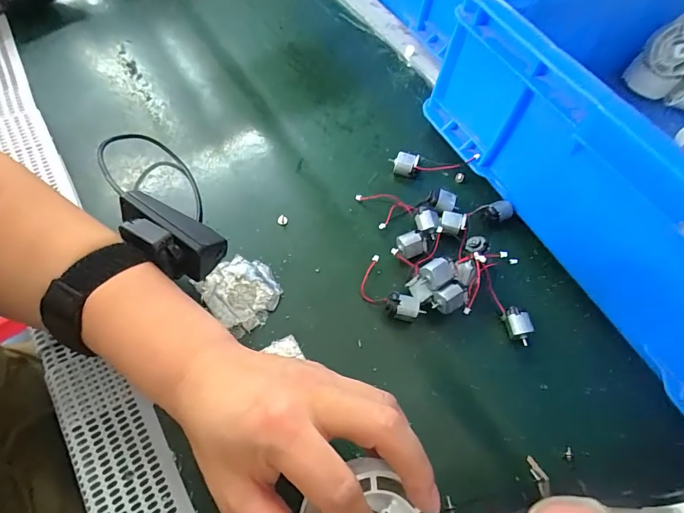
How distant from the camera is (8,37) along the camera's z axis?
0.425 meters

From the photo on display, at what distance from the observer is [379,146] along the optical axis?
15.51 inches

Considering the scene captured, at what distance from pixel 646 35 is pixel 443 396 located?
44.4 centimetres

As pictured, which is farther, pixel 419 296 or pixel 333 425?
pixel 419 296

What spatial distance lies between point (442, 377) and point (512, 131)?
0.647 ft

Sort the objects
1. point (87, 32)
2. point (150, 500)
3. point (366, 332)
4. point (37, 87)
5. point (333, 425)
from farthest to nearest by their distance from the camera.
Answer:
point (87, 32) → point (37, 87) → point (366, 332) → point (150, 500) → point (333, 425)

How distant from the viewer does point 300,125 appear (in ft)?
1.369

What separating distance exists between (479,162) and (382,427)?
0.865 ft

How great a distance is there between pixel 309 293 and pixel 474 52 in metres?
0.228

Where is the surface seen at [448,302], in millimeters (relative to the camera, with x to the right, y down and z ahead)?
(76, 33, 293)

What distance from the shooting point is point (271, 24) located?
0.505 meters

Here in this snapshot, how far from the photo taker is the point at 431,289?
11.79 inches

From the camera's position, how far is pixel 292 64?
18.57 inches

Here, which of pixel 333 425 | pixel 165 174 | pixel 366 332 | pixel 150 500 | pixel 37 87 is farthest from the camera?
pixel 37 87

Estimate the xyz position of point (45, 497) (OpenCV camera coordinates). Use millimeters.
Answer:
(-179, 146, 247)

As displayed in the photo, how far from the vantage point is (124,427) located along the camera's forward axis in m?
0.257

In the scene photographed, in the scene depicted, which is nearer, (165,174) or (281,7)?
(165,174)

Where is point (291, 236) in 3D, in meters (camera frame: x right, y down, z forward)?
(-0.043, -0.017, 0.349)

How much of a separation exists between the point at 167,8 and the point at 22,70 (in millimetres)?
187

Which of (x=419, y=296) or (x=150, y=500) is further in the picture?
(x=419, y=296)

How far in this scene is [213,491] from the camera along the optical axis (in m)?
0.183

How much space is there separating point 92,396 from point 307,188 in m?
0.232

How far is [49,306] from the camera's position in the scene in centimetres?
22.3
